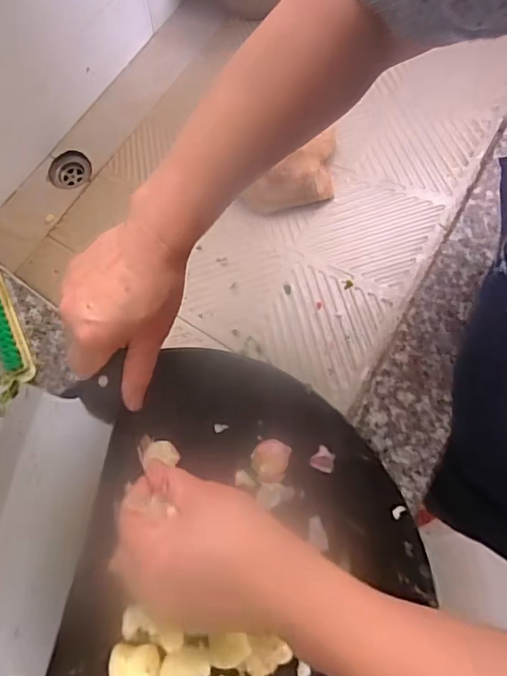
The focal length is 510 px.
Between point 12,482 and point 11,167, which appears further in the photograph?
point 11,167

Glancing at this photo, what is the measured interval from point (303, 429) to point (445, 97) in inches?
14.64

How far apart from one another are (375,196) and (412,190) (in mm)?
35

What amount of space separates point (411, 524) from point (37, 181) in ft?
1.852

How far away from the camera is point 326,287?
1.668ft

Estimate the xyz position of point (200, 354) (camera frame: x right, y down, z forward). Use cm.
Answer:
(-4.4, 0.7, 42.1)

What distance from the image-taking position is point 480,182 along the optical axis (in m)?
0.492

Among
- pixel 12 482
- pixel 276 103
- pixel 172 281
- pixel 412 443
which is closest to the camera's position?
pixel 276 103

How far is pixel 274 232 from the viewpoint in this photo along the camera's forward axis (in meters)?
0.546

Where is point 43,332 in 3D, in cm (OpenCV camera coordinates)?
(-18.3, -0.7, 43.4)

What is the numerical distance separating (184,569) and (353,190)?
1.257ft

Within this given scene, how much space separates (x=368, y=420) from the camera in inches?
17.90

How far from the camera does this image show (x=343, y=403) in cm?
48.3

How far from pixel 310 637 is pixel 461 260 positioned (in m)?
0.319

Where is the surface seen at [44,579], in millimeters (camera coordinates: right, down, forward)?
(-148, 159, 392)

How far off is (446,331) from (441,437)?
84 millimetres

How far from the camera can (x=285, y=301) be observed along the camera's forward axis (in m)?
0.519

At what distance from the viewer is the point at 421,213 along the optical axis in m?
0.507

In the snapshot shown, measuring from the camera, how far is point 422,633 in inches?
11.77

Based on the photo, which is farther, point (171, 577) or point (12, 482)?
point (12, 482)

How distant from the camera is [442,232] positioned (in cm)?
49.5

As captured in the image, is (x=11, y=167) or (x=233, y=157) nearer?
(x=233, y=157)

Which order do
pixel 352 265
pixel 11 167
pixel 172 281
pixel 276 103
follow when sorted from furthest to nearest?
pixel 11 167, pixel 352 265, pixel 172 281, pixel 276 103
